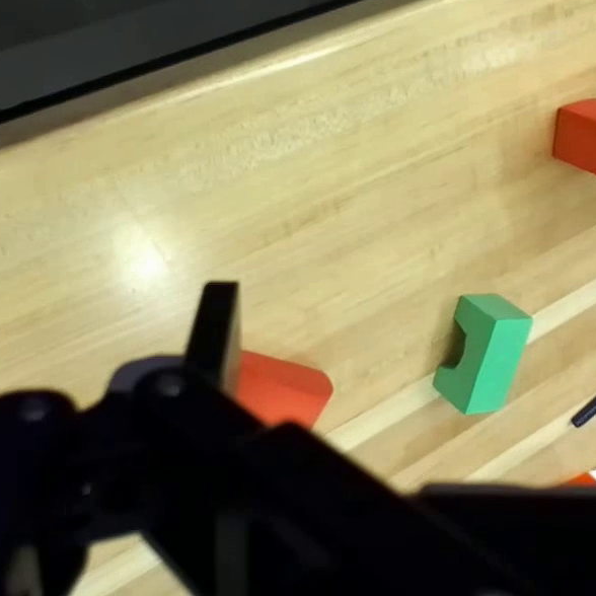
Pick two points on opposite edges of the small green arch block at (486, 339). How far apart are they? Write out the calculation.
Real size ≈ 8.4 cm
Edges: (464, 412), (500, 296)
Size in the image = sqrt((500 - 464)^2 + (412 - 296)^2) = 121 px
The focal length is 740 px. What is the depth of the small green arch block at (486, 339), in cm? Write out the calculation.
Depth = focal length * real size / size in the image = 740 * 8.4 / 121 = 51.4 cm
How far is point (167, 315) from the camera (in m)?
0.397
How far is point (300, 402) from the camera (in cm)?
41.7
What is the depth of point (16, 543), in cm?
8.2
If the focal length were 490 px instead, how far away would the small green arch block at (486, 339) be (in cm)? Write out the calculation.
Depth = focal length * real size / size in the image = 490 * 8.4 / 121 = 34.0 cm
